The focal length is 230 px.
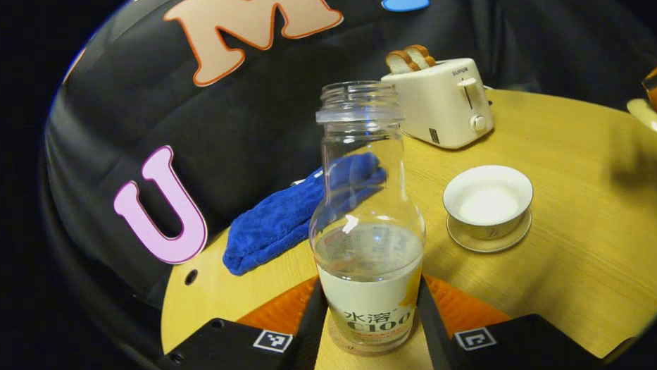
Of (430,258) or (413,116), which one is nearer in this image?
(430,258)

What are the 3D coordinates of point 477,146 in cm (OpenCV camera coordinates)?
(23.3, -7.0, 29.7)

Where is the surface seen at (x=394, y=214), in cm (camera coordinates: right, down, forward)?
(2.8, 1.5, 9.3)

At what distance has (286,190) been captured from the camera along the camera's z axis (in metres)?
0.45

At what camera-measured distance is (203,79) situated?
0.36 metres

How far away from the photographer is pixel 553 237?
0.13 meters

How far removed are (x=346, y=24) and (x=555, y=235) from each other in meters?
0.56

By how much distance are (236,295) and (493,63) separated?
0.82 metres

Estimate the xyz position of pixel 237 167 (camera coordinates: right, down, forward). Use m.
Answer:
(-0.204, -0.043, 0.474)

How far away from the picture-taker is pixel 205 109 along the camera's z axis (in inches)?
15.65

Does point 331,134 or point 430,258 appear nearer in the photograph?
point 331,134

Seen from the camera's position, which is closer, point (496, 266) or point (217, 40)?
point (496, 266)

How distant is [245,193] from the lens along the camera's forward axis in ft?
1.66

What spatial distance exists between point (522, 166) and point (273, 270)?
38.8 cm

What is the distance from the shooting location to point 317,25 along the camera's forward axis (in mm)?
374

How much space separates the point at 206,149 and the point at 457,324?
0.51 m

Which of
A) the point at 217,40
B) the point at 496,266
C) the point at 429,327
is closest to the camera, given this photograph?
the point at 429,327

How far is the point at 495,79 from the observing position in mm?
438

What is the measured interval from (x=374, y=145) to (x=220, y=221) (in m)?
0.53

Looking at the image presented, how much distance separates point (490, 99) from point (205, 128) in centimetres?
68.0

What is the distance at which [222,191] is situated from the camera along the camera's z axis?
1.591 ft

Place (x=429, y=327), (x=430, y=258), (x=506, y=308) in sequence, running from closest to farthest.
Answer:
(x=429, y=327)
(x=506, y=308)
(x=430, y=258)

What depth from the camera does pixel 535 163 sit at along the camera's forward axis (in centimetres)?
21.3
